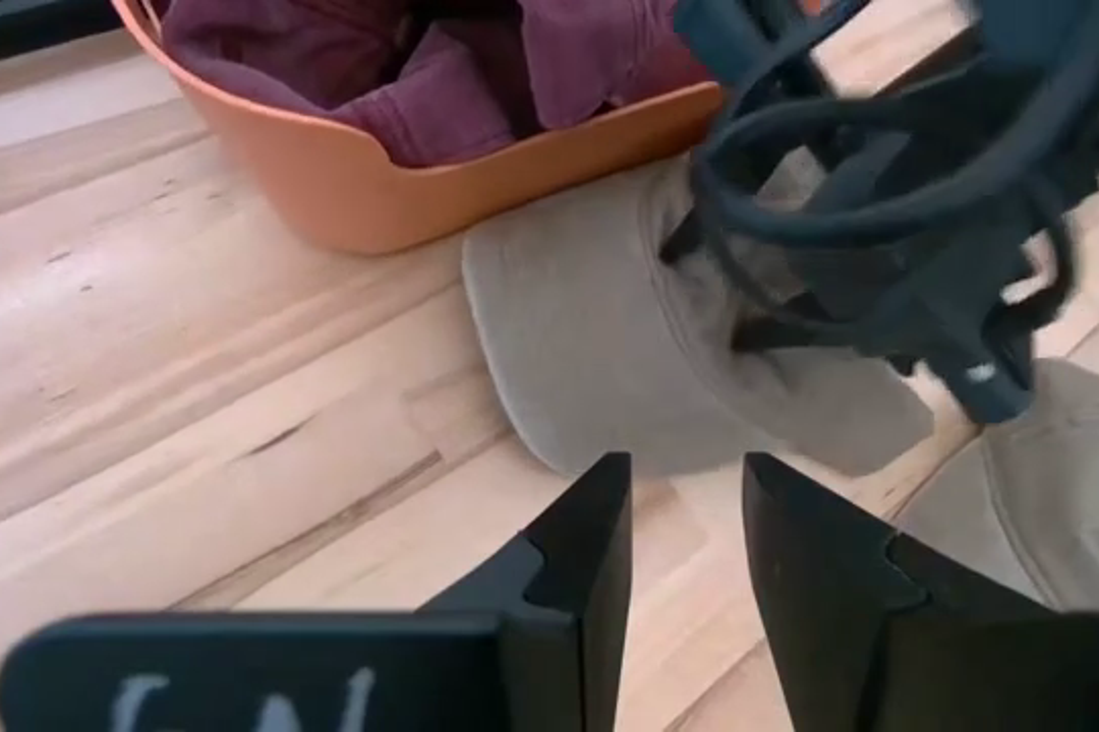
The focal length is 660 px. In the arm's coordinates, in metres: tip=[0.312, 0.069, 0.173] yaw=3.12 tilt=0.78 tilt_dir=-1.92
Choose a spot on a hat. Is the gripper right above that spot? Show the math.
Hat: at (621, 377)
Going straight down, the gripper lands at: (526, 574)
Offset right in the picture ≈ 0.026 m
Offset up in the picture ≈ 0.072 m
Picture right, in the arm's axes = (cos(yaw), sin(yaw)) = (cos(3.12), sin(3.12)) = (-1.000, 0.022)
Picture up, in the arm's axes = (-sin(yaw), cos(yaw)) = (-0.022, -1.000)
Move = offset right · picture right + offset up · picture up = 0.026 · (-1.000, 0.022) + 0.072 · (-0.022, -1.000) = (-0.028, -0.071) m
Goal = tip + move = (0.312, 0.069) + (-0.028, -0.071) = (0.284, -0.002) m
Distance to move = √((-0.028)² + (-0.071)²) = 0.076 m
Lined up (within 0.02 m)? 0.076 ≥ 0.02, so no
